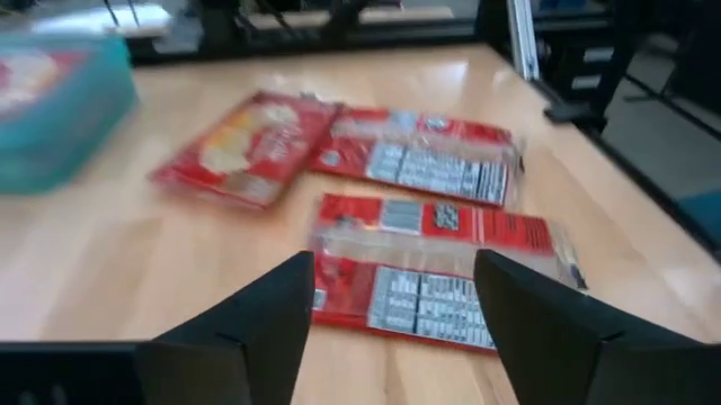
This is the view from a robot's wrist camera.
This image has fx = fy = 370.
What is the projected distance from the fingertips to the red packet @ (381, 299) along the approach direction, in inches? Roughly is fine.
3
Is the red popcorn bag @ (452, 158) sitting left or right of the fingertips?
right
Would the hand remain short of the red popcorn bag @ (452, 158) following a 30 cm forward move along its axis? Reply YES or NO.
NO
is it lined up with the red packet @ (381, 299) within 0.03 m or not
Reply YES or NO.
NO
